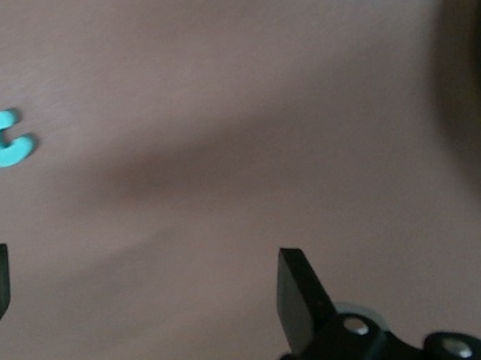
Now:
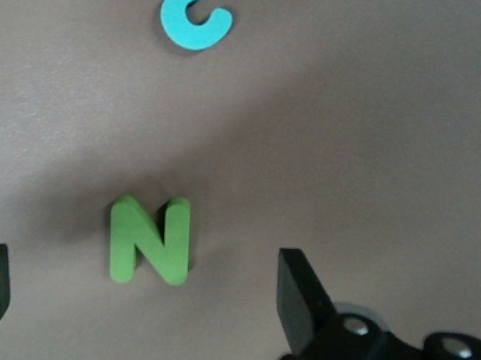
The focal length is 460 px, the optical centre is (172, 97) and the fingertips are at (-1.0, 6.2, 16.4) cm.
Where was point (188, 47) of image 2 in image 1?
out of view
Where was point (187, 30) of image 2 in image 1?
out of view
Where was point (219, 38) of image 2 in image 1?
[21, 157]
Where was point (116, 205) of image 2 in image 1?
out of view
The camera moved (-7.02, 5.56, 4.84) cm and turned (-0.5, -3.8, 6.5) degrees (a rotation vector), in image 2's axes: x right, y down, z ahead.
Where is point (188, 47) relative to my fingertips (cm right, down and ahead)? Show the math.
Same point in image 1: out of view, so can't triangulate
Depth by eye ~ 16.5 cm
Right of the camera = (x - centre x) * depth / focal length = (188 - 172) * 16.5 / 460 = 0.6 cm
Down from the camera = (y - centre y) * depth / focal length = (47 - 97) * 16.5 / 460 = -1.8 cm
From the fingertips = (right, down, depth) - fingertips = (0.6, -1.8, 16.5) - (-1.0, 6.2, 16.4) = (1.6, -8.0, 0.1) cm
Between the fingers? no
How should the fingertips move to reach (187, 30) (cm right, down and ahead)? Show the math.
Same point in image 1: out of view, so can't triangulate
Depth by eye ~ 16.5 cm
Right of the camera = (x - centre x) * depth / focal length = (187 - 172) * 16.5 / 460 = 0.5 cm
Down from the camera = (y - centre y) * depth / focal length = (30 - 97) * 16.5 / 460 = -2.4 cm
From the fingertips = (right, down, depth) - fingertips = (0.5, -2.4, 16.5) - (-1.0, 6.2, 16.4) = (1.5, -8.6, 0.1) cm
Between the fingers? no
